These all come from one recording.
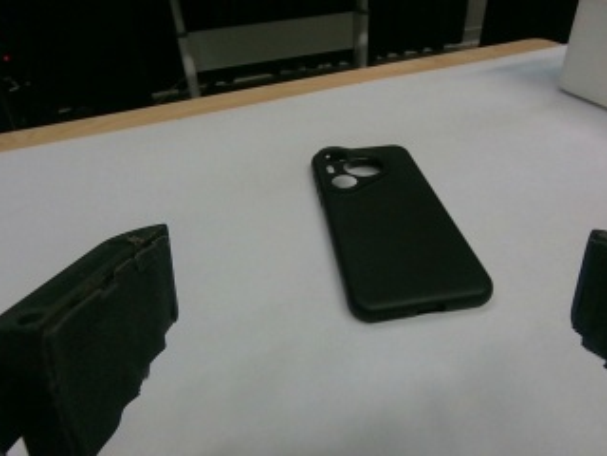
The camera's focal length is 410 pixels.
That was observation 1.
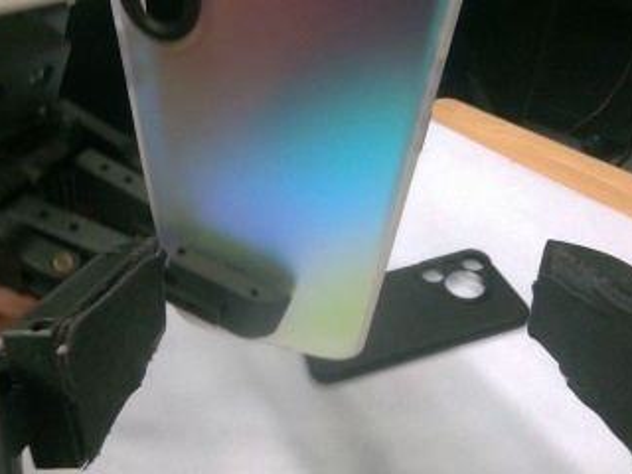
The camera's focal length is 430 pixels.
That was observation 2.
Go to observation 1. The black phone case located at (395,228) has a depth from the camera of 0.25 metres.
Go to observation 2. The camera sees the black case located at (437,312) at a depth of 0.32 metres.
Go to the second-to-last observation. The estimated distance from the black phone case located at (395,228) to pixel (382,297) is 0.06 metres.
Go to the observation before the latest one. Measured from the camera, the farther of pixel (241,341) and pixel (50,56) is pixel (50,56).
